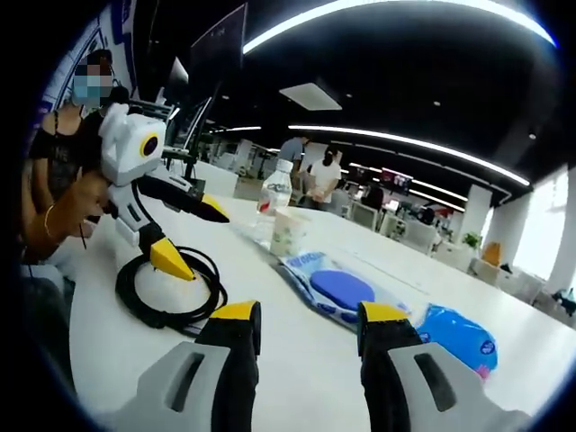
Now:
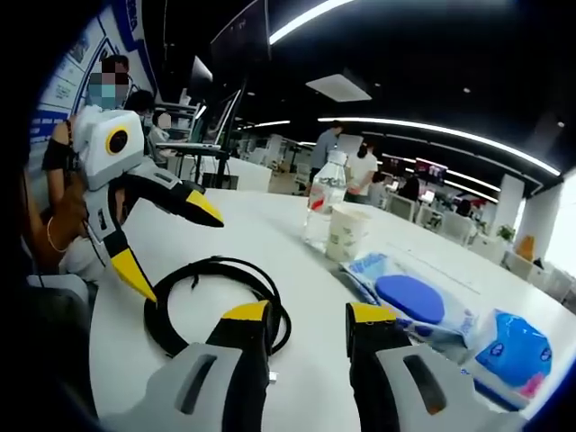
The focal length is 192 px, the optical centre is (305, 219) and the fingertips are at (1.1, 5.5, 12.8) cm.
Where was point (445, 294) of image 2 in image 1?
[378, 289]
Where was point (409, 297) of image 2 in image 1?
[340, 289]
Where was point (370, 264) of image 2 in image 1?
[309, 260]
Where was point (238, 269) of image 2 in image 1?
[191, 257]
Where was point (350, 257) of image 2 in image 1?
[291, 255]
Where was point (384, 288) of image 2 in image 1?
[318, 281]
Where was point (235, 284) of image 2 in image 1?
[189, 270]
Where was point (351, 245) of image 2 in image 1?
[291, 243]
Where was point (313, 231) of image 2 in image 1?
[261, 231]
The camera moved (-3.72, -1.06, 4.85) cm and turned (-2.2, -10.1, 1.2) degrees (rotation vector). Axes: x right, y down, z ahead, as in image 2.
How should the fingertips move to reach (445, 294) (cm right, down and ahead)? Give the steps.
In image 1: (378, 289)
Lens distortion: too large to triangulate
Estimated depth ≈ 21.1 cm
Right of the camera ≈ 20.6 cm
Down from the camera ≈ 11.2 cm
Offset = (right, down, depth) - fingertips = (20.6, 11.2, 21.1) - (1.1, 5.5, 12.8) = (19.5, 5.7, 8.3) cm
Between the fingers? no
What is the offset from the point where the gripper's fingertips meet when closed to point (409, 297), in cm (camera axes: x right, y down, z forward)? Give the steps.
In image 1: (340, 289)
Lens distortion: too large to triangulate
Estimated depth ≈ 21.1 cm
Right of the camera ≈ 13.8 cm
Down from the camera ≈ 10.4 cm
Offset = (right, down, depth) - fingertips = (13.8, 10.4, 21.1) - (1.1, 5.5, 12.8) = (12.7, 4.9, 8.3) cm
Between the fingers? no
